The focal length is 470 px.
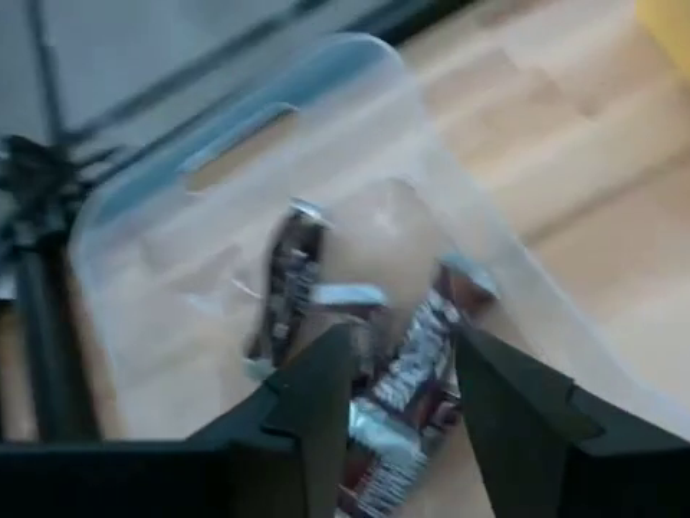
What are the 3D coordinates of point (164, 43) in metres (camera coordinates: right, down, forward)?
(-0.614, -0.733, 1.609)

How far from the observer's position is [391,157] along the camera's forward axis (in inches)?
9.67

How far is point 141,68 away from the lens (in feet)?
5.241

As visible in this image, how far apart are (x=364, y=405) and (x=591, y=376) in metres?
0.094

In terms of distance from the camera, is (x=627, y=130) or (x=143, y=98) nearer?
(x=627, y=130)

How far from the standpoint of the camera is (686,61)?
0.208 metres

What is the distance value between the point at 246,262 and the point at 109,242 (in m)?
0.092

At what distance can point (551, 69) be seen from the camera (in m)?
0.237

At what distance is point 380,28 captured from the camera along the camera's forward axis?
25.9cm

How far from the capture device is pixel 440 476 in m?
0.186

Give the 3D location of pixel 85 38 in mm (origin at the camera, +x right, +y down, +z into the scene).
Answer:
(-950, -809, 1735)

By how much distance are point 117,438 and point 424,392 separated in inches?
6.30

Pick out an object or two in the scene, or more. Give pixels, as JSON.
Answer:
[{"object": "clear bin", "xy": [157, 216]}]

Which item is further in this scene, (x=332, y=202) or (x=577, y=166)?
(x=332, y=202)

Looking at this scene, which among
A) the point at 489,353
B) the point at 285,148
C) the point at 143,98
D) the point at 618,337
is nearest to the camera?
the point at 489,353

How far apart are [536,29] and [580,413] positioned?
0.803 ft

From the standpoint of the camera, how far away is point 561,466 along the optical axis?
60 mm

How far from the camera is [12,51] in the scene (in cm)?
182.6
